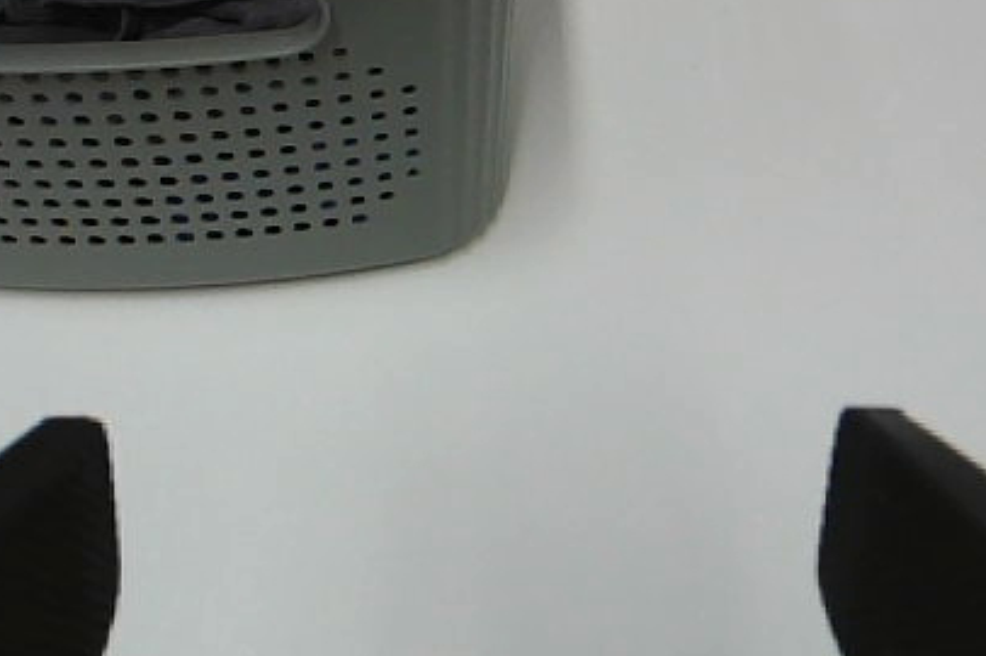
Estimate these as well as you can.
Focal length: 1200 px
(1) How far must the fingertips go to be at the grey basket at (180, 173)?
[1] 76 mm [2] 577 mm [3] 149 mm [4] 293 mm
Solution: [4]
